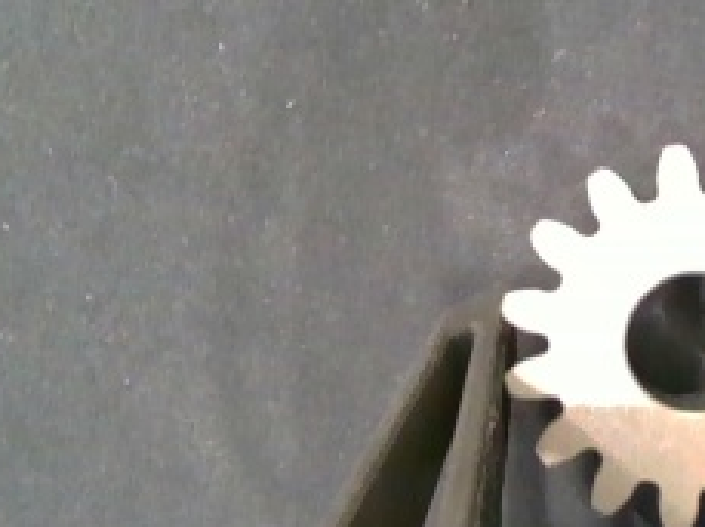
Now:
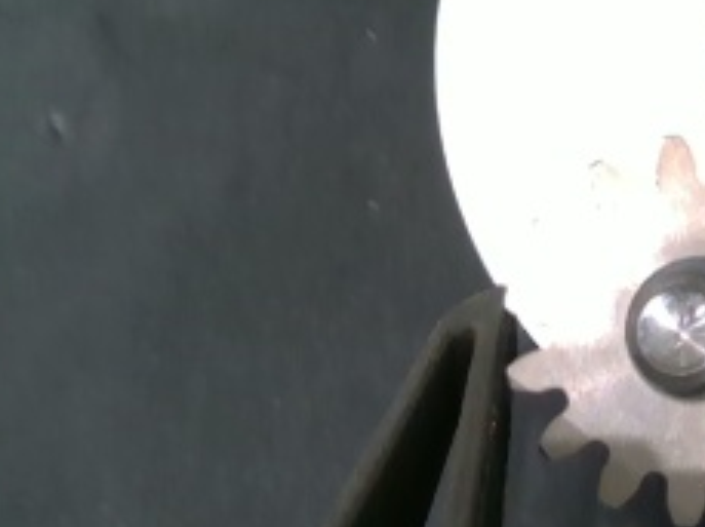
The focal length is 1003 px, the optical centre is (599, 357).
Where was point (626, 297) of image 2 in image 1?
moved
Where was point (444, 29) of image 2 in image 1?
out of view
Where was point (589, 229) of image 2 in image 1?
moved
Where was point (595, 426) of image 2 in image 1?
moved
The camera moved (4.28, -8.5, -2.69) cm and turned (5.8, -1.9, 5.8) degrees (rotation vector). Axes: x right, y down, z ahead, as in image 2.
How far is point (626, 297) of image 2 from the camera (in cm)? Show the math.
Match in image 1: it moved, so can't triangulate
Depth by eye ≈ 10.4 cm
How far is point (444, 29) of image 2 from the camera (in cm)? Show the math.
Match in image 1: out of view, so can't triangulate
Depth by eye ≈ 16.4 cm
